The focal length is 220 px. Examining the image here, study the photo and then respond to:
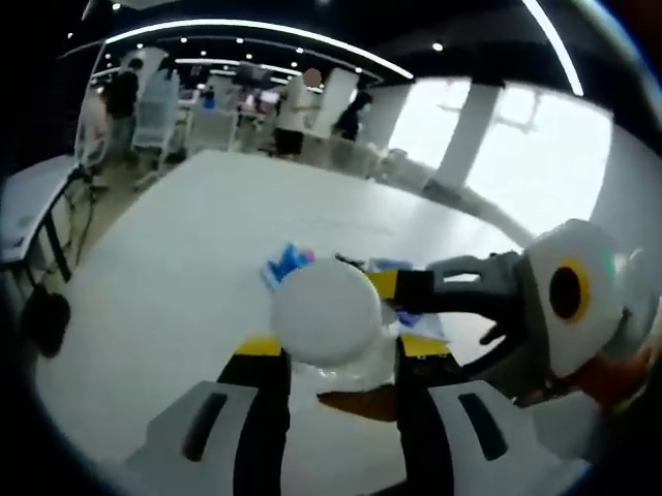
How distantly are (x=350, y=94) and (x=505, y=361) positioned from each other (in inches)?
238.44

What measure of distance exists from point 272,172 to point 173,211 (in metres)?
0.49

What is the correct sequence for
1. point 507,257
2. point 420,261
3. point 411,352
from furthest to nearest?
point 420,261
point 507,257
point 411,352

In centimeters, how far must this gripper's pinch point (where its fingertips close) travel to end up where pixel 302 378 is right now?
14.5

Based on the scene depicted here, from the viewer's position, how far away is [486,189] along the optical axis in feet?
7.29

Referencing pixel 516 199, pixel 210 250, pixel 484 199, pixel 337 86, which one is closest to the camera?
pixel 210 250

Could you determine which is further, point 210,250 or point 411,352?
point 210,250

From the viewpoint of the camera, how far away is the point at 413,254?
0.58 m

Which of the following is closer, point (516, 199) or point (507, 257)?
point (507, 257)

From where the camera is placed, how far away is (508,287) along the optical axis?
9.9cm

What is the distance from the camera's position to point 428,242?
705mm

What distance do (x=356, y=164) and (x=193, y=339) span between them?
6.594ft

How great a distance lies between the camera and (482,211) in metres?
2.26

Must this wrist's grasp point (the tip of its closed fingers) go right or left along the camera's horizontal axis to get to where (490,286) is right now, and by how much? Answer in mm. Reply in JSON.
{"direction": "right", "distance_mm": 92}

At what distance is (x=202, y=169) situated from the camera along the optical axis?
62.5 centimetres

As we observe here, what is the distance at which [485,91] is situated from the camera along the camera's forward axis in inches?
80.52

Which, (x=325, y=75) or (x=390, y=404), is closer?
(x=390, y=404)

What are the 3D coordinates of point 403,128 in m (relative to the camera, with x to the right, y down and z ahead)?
(1.293, -2.290, 3.862)

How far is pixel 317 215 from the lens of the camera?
59.3 centimetres

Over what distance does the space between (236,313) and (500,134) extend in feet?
10.30

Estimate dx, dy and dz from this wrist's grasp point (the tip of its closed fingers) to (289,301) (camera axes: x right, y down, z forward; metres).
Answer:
(-0.015, -0.030, -0.053)

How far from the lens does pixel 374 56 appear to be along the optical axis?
287.1 centimetres

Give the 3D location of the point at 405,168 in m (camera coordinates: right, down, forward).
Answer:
(0.870, -0.964, 2.676)

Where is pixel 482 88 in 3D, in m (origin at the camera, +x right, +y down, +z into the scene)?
(2.084, -2.249, 2.082)

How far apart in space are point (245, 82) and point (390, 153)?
2.35 m

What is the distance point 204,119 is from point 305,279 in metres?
2.47

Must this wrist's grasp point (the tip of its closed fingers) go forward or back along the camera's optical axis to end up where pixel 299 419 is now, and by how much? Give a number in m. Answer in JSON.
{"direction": "forward", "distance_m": 0.046}
